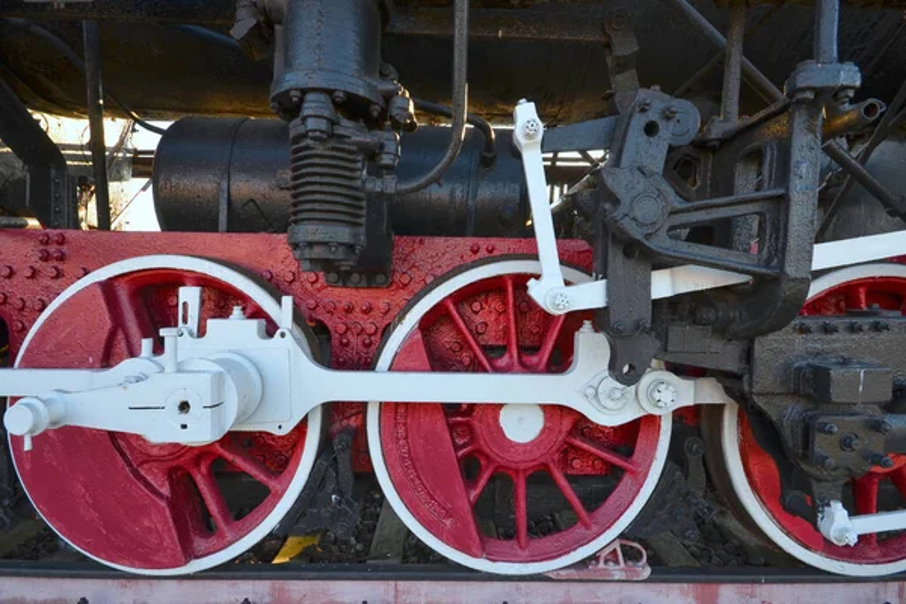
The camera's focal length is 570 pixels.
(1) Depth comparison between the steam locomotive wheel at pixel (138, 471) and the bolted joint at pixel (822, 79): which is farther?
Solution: the steam locomotive wheel
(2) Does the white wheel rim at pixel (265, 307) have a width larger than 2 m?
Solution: no
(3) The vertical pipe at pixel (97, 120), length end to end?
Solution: 1.03 m
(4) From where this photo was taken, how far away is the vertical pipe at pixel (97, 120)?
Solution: 2.85 m
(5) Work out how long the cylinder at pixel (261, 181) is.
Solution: 2.08 m
